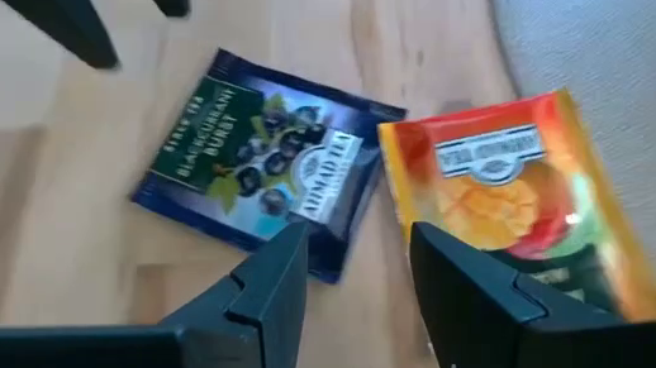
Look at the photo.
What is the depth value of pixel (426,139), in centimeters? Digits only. 13.7
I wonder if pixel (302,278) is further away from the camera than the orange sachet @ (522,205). No.
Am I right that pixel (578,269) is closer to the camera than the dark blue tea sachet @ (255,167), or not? Yes.
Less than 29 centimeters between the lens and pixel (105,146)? Yes.
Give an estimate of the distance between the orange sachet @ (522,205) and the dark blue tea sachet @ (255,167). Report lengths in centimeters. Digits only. 8.7
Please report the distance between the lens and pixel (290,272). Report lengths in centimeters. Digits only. 7.8
